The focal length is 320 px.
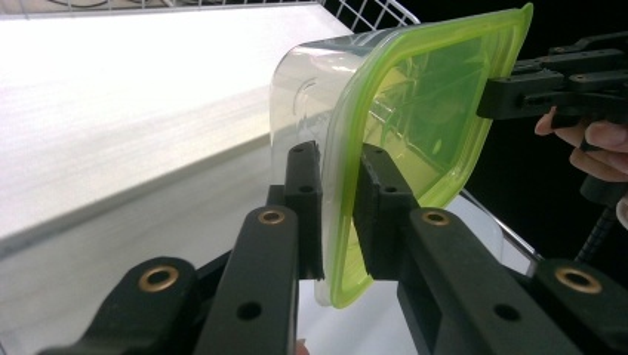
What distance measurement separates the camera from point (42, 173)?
0.156m

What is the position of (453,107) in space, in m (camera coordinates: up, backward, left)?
(0.043, -0.195, -0.086)

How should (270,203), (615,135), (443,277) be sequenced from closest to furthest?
(443,277)
(270,203)
(615,135)

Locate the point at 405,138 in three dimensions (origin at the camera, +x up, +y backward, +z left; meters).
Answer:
(0.023, -0.191, -0.055)

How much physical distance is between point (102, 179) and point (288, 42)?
0.217m

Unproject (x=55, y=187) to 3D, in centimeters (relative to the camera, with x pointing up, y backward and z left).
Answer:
(-0.5, -15.5, 12.5)

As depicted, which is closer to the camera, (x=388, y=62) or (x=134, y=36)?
(x=388, y=62)

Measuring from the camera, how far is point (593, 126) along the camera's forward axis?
0.182 meters

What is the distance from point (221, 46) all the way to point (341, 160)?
0.217 m

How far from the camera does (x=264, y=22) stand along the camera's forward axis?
0.319 metres

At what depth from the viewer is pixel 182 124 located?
20.5 centimetres

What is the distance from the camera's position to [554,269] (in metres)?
0.063

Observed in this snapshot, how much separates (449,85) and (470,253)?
0.147m

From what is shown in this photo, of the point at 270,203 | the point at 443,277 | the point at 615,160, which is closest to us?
the point at 443,277

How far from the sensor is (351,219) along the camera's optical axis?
0.108 meters

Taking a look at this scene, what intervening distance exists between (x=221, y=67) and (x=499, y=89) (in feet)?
0.642

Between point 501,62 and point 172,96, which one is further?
point 172,96

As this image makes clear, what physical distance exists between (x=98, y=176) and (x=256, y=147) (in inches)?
3.72

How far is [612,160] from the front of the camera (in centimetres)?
21.3

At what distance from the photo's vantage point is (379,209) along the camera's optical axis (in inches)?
3.25

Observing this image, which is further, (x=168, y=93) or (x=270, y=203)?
(x=168, y=93)

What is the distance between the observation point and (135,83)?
21.0cm

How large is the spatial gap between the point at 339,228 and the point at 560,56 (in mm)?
205
